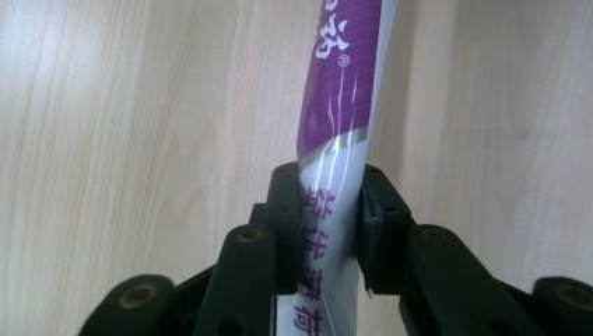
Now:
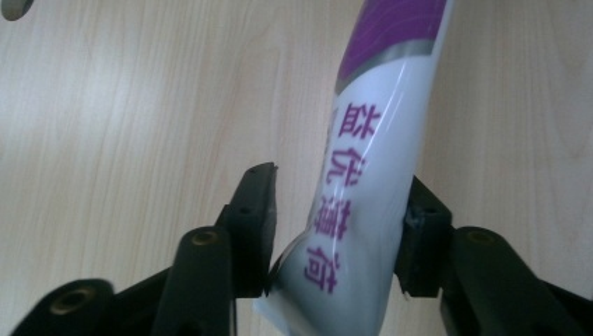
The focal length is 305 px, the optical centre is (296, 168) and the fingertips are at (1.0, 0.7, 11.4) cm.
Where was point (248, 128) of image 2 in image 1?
[202, 90]
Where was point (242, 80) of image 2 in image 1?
[196, 36]
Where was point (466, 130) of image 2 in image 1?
[425, 106]
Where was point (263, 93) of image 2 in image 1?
[219, 52]
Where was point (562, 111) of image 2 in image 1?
[516, 92]
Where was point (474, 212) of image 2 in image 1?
[427, 187]
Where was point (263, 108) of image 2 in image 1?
[219, 69]
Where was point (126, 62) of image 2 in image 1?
[55, 2]
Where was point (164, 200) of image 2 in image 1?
[107, 167]
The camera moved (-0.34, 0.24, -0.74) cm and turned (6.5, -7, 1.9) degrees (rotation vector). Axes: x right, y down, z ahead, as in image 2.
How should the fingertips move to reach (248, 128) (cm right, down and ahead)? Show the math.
In image 1: (202, 90)
Lens distortion: small
Corrected for the turn = (202, 90) rotated by (-6.5, 7, -1.9) degrees = (241, 130)
Disparity in x = 241 - 248 = -7 px, too small to triangulate
Depth by eye ≈ 20.2 cm
Right of the camera = (x - centre x) × depth / focal length = (248 - 296) × 20.2 / 305 = -3.2 cm
Down from the camera = (y - centre y) × depth / focal length = (128 - 168) × 20.2 / 305 = -2.6 cm
Offset = (right, down, depth) - fingertips = (-3.2, -2.6, 20.2) - (1.0, 0.7, 11.4) = (-4.2, -3.3, 8.8) cm
If I closed now, would that point be between the fingertips? no
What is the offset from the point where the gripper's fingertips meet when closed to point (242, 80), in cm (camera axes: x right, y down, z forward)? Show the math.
In image 1: (196, 36)
Lens distortion: small
Corrected for the turn = (196, 36) rotated by (-6.5, 7, -1.9) degrees = (236, 81)
Disparity in x = 236 - 242 = -6 px, too small to triangulate
Depth by eye ≈ 20.7 cm
Right of the camera = (x - centre x) × depth / focal length = (242 - 296) × 20.7 / 305 = -3.7 cm
Down from the camera = (y - centre y) × depth / focal length = (80 - 168) × 20.7 / 305 = -6.0 cm
Offset = (right, down, depth) - fingertips = (-3.7, -6.0, 20.7) - (1.0, 0.7, 11.4) = (-4.7, -6.7, 9.3) cm
If I closed now, would that point be between the fingertips? no
